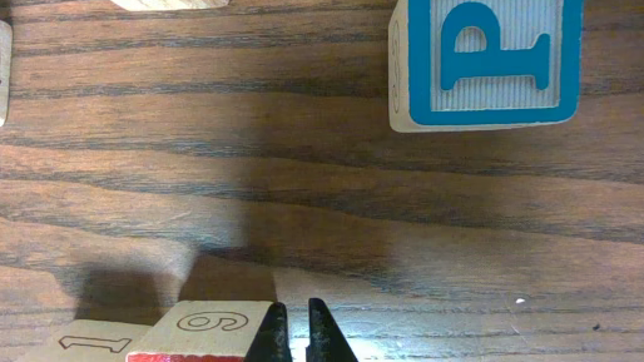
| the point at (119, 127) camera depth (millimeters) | 110 |
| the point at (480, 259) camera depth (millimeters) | 110 |
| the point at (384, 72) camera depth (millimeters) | 107 |
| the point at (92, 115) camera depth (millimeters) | 110 |
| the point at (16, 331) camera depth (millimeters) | 116 |
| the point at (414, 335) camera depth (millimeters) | 112 |
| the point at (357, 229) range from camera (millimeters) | 110 |
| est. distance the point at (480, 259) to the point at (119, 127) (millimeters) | 105 |
